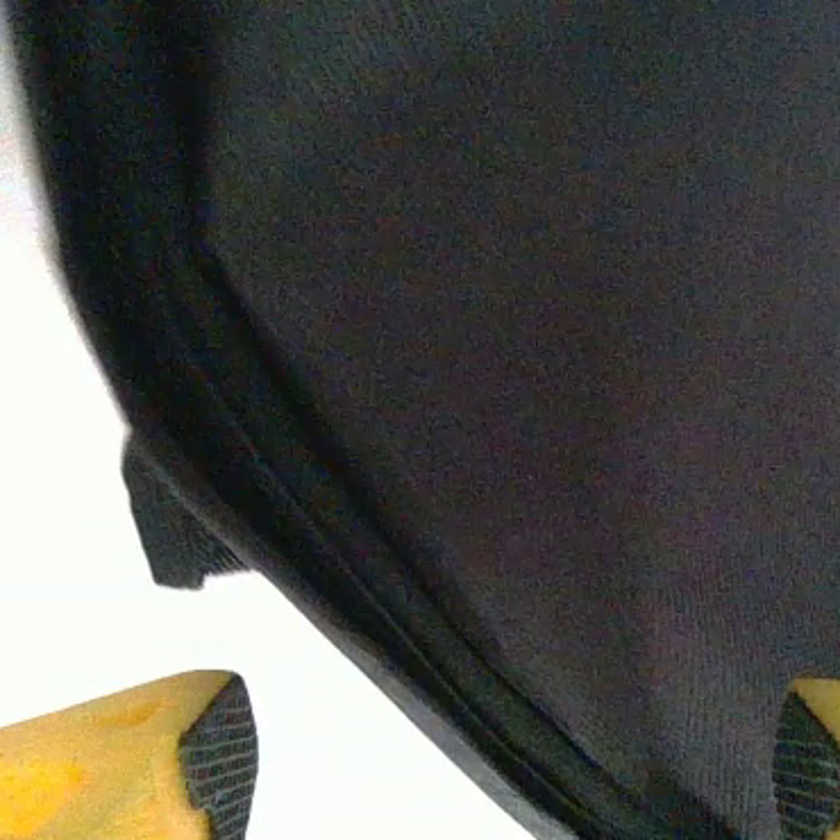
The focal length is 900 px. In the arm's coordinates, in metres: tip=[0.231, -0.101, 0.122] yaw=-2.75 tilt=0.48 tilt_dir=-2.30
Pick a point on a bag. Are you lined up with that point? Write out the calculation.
Bag: at (670, 278)
Going straight down, the gripper lands at: (315, 464)
Offset right in the picture: about 0.070 m
Offset up in the picture: about 0.035 m
Picture right, in the arm's axes = (cos(yaw), sin(yaw)) = (cos(-2.75), sin(-2.75)) = (-0.924, -0.382)
Picture up, in the arm's axes = (-sin(yaw), cos(yaw)) = (0.382, -0.924)
Move = offset right * picture right + offset up * picture up = 0.070 * (-0.924, -0.382) + 0.035 * (0.382, -0.924) = (-0.051, -0.059) m
Goal = tip + move = (0.231, -0.101) + (-0.051, -0.059) = (0.180, -0.160) m
Length of the move = sqrt((-0.051)^2 + (-0.059)^2) = 0.078 m
Lined up (within 0.02 m)? 0.078 >= 0.02, so no
